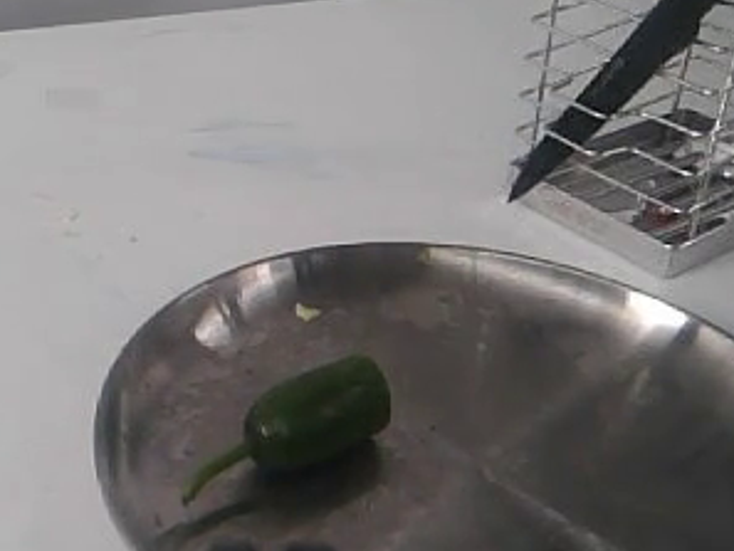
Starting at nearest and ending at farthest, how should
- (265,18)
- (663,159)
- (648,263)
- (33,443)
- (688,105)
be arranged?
(33,443), (648,263), (663,159), (688,105), (265,18)

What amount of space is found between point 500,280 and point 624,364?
0.062 meters

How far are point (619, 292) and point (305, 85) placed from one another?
28.3 cm

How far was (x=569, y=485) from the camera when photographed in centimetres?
40.7

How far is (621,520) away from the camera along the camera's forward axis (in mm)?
395

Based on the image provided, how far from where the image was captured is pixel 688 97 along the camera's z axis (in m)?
0.740

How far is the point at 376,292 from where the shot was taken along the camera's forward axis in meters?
0.494

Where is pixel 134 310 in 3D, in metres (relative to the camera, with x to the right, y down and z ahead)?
(-0.092, 0.014, 0.476)

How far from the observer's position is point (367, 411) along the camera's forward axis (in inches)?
15.78

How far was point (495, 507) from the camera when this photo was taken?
1.289 feet

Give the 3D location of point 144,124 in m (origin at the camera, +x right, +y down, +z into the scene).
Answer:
(-0.119, -0.081, 0.644)

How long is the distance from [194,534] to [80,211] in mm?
226

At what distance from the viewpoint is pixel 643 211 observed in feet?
1.944

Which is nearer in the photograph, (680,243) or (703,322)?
(703,322)

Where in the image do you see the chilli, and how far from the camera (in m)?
(320, 413), 0.391 m

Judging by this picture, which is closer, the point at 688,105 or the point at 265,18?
the point at 688,105

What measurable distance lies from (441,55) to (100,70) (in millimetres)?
221

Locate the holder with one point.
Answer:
(715, 18)

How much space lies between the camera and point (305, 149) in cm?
63.5
